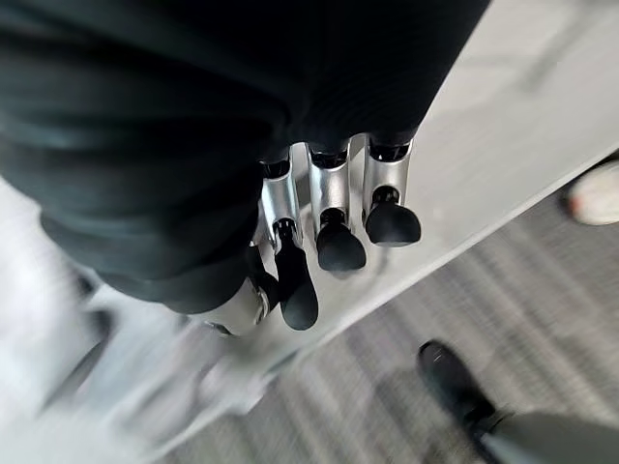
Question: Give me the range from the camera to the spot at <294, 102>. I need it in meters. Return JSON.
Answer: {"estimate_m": 0.065}

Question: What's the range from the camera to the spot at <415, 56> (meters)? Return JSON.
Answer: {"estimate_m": 0.061}

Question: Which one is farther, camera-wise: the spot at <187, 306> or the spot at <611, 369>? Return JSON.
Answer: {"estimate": "spot at <611, 369>"}

